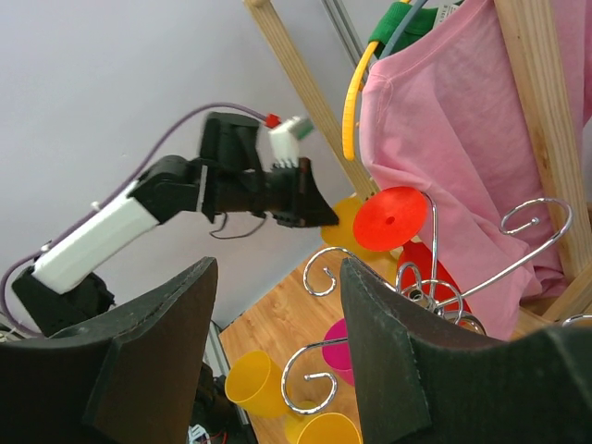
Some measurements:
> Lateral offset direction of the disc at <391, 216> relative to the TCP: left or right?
right
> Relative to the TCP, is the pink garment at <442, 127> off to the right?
yep
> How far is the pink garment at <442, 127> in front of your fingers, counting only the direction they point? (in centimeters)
21.3
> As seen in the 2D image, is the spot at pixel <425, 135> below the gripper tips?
nope
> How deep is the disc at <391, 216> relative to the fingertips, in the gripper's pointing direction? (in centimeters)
14.4
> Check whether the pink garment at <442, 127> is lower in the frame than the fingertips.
nope
